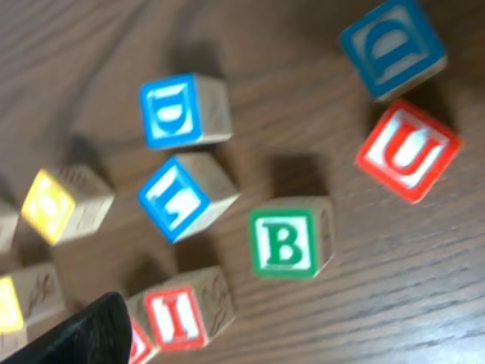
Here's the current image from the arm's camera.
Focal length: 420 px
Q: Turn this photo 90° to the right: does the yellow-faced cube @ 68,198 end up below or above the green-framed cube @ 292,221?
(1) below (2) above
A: (2) above
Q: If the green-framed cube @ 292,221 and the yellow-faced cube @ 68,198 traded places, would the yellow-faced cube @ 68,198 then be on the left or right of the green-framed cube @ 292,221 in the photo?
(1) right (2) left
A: (1) right
